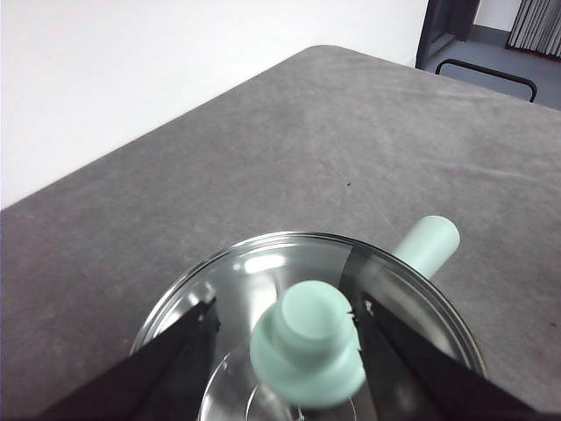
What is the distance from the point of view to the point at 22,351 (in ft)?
1.081

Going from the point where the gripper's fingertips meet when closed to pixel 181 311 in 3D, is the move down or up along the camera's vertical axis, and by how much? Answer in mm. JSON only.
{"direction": "down", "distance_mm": 22}

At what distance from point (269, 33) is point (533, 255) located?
539mm

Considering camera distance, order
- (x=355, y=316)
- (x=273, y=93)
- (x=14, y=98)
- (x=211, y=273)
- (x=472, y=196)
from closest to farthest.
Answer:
(x=355, y=316), (x=211, y=273), (x=14, y=98), (x=472, y=196), (x=273, y=93)

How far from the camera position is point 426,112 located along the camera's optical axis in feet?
2.056

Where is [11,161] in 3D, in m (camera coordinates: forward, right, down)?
(0.440, -0.303, -0.054)

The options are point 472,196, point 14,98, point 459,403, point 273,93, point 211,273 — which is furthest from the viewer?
point 273,93

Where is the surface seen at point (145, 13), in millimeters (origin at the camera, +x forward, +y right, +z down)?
(495, -175, -244)

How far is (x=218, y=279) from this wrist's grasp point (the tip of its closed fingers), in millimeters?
108

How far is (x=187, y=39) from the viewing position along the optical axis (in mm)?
563

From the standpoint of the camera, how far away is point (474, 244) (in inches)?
16.90

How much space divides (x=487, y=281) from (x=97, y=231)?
40.5 centimetres

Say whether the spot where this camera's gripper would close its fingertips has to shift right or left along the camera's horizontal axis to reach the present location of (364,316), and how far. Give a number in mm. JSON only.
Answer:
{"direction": "right", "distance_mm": 19}

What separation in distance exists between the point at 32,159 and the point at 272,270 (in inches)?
14.59

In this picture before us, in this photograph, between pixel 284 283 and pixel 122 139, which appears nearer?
pixel 284 283

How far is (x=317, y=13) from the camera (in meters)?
0.795

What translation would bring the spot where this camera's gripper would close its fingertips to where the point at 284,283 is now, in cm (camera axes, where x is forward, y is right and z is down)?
(11.5, -0.3, 1.4)

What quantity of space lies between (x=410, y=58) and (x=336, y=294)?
137.0 centimetres

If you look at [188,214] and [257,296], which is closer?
[257,296]

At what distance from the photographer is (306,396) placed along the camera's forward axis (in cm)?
15.1

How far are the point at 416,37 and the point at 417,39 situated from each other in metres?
0.022

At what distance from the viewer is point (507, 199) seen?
483 mm

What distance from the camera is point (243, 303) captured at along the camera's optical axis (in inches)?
9.01

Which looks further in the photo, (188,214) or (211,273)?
(188,214)

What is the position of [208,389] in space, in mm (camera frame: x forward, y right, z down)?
(204, -40, 91)

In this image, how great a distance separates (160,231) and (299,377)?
31.7 centimetres

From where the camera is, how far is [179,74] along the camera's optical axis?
576 millimetres
